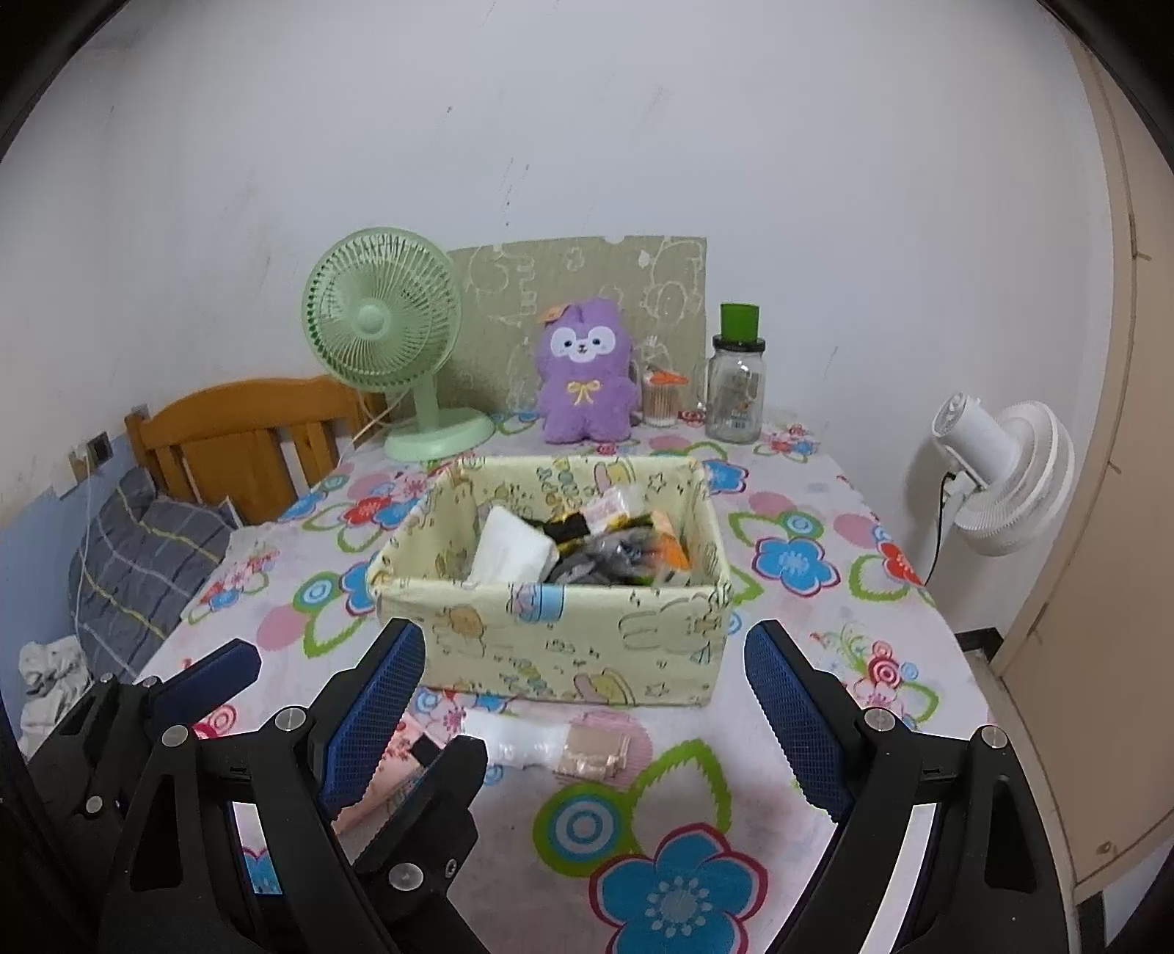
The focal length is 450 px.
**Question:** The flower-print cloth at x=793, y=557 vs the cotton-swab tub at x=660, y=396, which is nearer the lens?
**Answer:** flower-print cloth

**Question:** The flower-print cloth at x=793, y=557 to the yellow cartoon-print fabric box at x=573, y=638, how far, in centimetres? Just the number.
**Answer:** 24.5

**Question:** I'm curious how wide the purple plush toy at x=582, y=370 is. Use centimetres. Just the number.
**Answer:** 13.1

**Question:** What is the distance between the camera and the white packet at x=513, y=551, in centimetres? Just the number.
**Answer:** 27.8

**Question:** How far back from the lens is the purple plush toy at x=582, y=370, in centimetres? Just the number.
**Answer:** 58.7

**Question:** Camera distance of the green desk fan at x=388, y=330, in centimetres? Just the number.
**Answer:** 47.1

